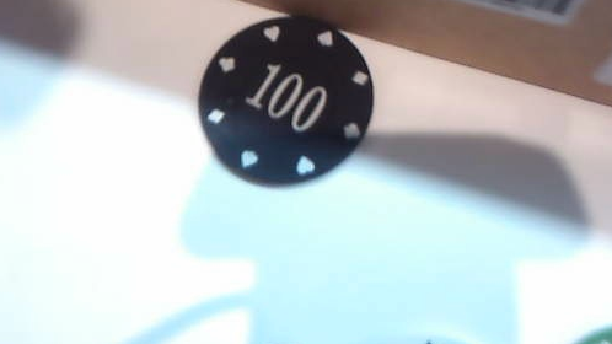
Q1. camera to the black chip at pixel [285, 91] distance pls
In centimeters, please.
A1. 12.4

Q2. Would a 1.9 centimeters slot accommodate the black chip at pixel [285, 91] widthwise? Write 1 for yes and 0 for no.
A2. 0

